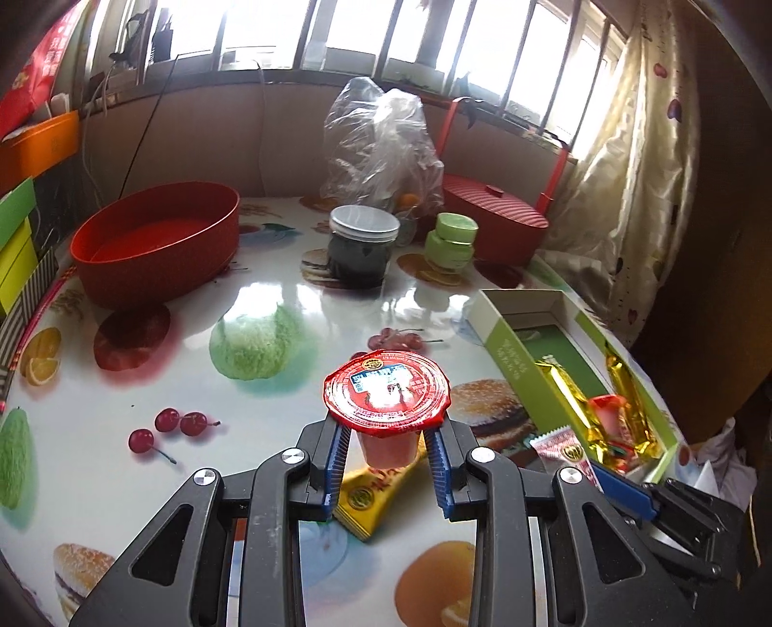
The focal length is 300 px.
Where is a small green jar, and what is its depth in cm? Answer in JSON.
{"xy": [448, 249], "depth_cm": 33.6}
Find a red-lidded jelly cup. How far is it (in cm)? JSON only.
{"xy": [387, 395], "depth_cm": 10.5}
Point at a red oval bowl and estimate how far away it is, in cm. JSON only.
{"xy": [162, 240], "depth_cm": 29.0}
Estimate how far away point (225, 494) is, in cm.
6.4
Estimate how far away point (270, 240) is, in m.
0.33
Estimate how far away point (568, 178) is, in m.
0.63
